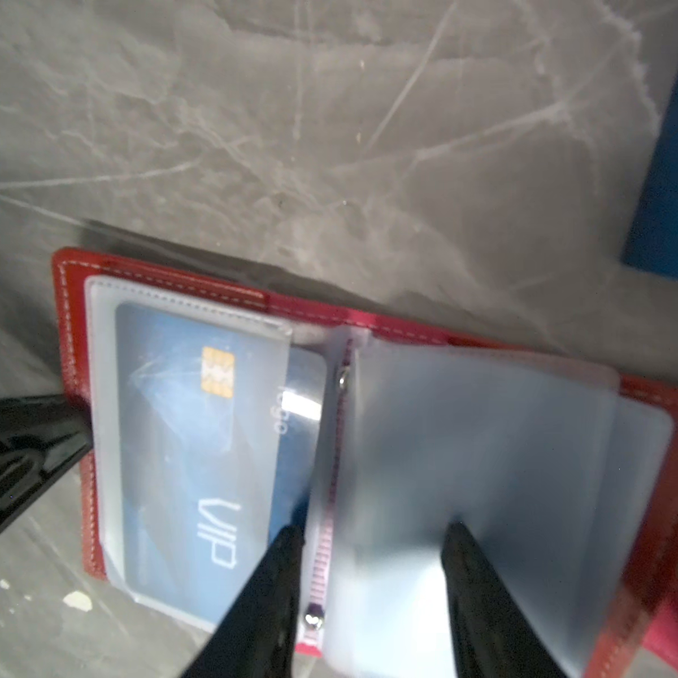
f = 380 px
Input: Please state the horizontal and vertical adjustment that aligns the gripper's axis with the red card holder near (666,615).
Output: right: 70 millimeters / down: 5 millimeters
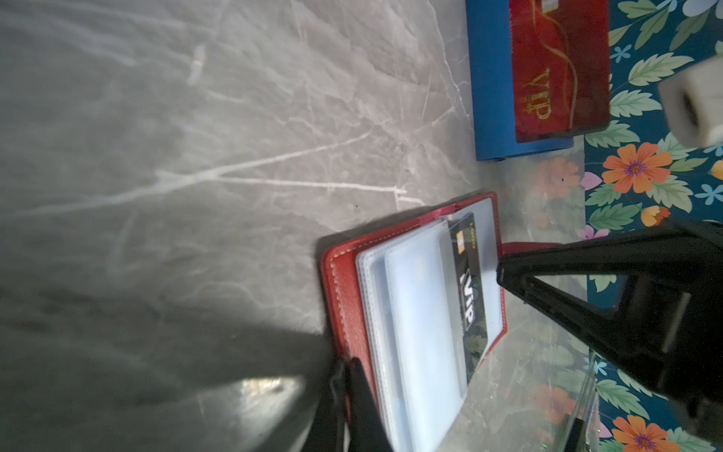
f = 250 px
Input: Please state the horizontal and vertical adjustment that aligns the gripper's axis with the dark VIP card near (463,231).
Output: right: 64 millimeters / up: 21 millimeters
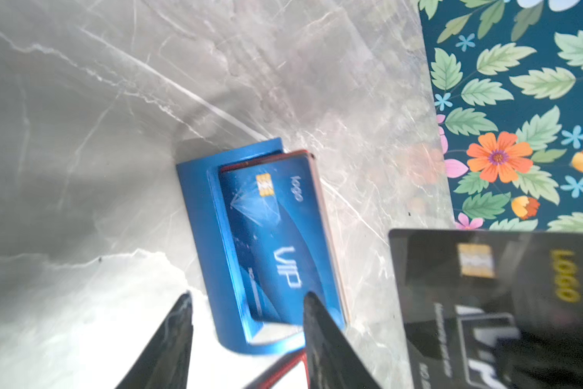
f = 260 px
Input: Please state the horizontal and vertical adjustment that aligns the gripper's axis with the blue card rack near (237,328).
Output: left: 9 millimeters / down: 52 millimeters
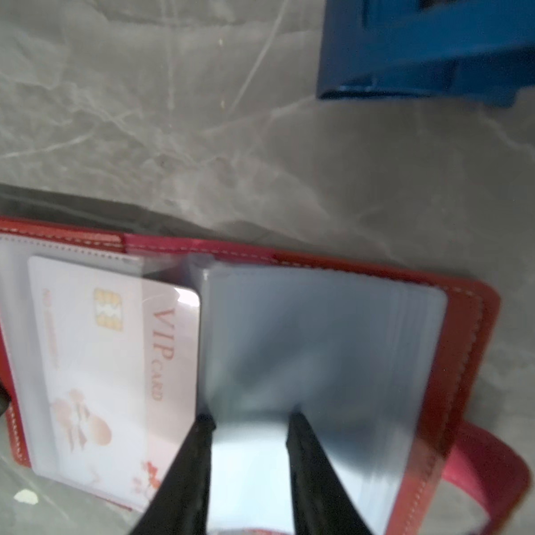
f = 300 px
Input: Please state the horizontal and vertical adjustment that aligns the gripper's axis with the white VIP card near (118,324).
Output: left: 37 millimeters / up: 31 millimeters
